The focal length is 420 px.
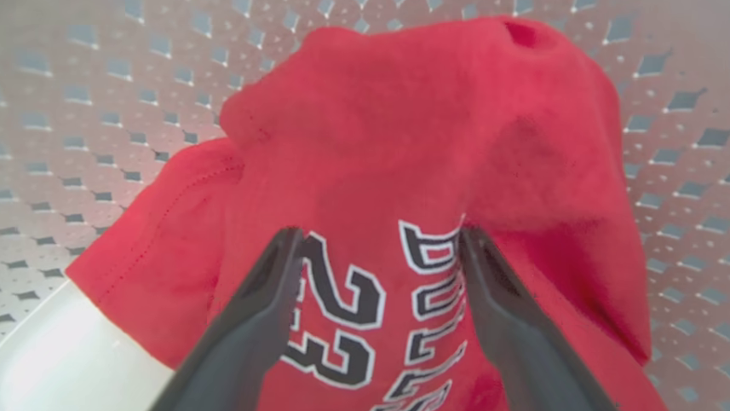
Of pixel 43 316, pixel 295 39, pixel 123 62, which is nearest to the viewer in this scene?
pixel 123 62

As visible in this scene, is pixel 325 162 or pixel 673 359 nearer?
pixel 325 162

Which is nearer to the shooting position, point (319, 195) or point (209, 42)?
point (319, 195)

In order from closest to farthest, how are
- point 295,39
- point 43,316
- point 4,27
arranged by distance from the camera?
point 4,27, point 295,39, point 43,316

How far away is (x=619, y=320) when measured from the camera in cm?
11.4

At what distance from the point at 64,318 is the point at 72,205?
59 millimetres

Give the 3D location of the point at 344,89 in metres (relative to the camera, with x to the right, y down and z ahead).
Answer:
(-0.004, -0.026, 0.095)

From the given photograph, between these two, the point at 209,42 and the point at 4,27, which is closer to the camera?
the point at 4,27

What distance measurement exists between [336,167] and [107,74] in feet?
0.223

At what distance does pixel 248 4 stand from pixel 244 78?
2.9cm

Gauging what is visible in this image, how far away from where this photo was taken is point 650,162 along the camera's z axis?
0.378 feet

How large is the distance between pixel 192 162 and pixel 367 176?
90 mm

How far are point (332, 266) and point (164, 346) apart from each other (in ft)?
0.331

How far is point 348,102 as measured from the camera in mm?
96

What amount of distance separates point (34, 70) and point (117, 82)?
0.066 ft

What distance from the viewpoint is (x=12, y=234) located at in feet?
0.450

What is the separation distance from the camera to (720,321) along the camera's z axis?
11.6cm

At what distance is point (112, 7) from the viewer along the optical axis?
0.099 metres

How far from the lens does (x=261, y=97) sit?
11.0cm

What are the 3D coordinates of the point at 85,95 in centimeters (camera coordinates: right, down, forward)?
(-7.4, -2.9, 11.5)

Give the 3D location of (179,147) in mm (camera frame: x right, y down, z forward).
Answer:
(-67, -21, 157)

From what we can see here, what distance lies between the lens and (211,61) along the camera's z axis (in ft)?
0.425

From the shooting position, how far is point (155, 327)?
0.530ft
